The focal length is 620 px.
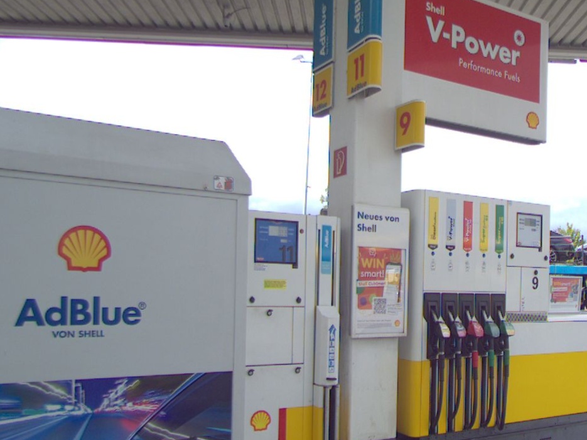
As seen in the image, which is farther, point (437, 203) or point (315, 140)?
point (437, 203)

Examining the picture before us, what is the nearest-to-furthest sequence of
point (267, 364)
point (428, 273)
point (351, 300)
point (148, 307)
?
point (148, 307) → point (267, 364) → point (351, 300) → point (428, 273)

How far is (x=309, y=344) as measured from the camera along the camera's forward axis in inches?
156

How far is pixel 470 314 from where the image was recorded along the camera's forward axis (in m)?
4.47

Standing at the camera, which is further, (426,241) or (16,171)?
(426,241)

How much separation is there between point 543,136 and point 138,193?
343 centimetres

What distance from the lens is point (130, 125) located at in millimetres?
3545

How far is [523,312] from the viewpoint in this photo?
4907mm

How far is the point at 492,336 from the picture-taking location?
4556 millimetres

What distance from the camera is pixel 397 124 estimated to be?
4.34 m

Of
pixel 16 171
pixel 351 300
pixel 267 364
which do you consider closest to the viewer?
pixel 16 171

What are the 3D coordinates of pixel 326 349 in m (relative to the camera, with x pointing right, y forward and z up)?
(0.21, 3.91, -0.80)

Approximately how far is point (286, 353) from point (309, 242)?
27.4 inches

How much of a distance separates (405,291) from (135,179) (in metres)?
1.98

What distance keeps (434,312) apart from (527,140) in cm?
178

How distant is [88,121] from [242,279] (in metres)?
1.18

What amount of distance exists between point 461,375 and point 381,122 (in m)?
1.90

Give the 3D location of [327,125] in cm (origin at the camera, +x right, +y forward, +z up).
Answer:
(25, 449, 64)

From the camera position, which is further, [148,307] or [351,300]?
[351,300]

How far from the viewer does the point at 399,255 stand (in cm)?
431

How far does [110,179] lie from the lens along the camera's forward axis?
341 centimetres

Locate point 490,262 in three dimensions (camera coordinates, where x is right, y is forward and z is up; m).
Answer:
(1.52, 4.63, -0.31)

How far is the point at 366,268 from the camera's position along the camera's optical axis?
165 inches
